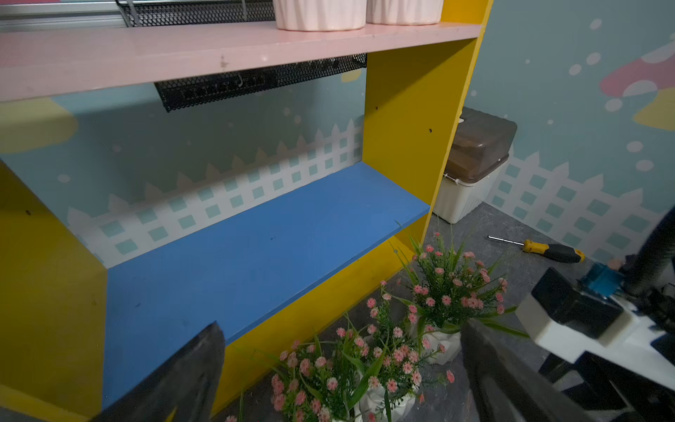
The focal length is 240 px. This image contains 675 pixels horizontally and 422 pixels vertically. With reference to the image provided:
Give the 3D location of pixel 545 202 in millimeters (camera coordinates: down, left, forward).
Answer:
(-5, -514, 592)

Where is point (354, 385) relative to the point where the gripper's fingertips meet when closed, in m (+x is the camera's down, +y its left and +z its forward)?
(0.116, -0.013, 0.137)

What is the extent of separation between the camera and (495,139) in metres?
0.493

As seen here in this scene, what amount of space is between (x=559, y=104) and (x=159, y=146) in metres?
0.837

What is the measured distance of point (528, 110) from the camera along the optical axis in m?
0.550

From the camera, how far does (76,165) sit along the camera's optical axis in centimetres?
40.8

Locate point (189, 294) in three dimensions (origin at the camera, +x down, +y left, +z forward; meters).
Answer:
(0.112, 0.200, 0.311)

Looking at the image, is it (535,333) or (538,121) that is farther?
(538,121)

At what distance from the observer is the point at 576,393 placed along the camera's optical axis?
20.8cm

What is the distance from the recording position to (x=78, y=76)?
112 mm

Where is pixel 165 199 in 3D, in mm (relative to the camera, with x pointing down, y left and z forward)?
(-10, 386, 520)

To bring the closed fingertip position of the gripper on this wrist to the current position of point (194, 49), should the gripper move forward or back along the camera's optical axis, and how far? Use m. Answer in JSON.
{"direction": "forward", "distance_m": 0.041}

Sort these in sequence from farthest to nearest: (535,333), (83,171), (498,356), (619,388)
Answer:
(83,171) → (619,388) → (535,333) → (498,356)

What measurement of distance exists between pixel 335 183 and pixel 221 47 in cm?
36.2

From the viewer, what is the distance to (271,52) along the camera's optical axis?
15.7 cm

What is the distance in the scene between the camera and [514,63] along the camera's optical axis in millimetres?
539

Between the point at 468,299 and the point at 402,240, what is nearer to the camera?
the point at 468,299

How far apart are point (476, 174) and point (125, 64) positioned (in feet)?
1.843

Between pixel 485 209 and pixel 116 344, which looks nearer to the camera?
pixel 116 344

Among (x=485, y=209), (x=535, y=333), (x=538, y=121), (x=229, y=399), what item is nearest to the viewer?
(x=535, y=333)

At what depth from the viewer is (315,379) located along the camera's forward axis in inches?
8.91

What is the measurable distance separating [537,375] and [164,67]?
0.198 meters

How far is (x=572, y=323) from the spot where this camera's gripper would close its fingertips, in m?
0.161

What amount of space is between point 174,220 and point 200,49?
0.528m

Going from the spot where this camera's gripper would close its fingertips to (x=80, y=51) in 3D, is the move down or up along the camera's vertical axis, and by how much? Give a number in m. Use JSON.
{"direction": "up", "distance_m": 0.132}

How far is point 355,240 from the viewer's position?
380 millimetres

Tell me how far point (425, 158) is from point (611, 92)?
15.06 inches
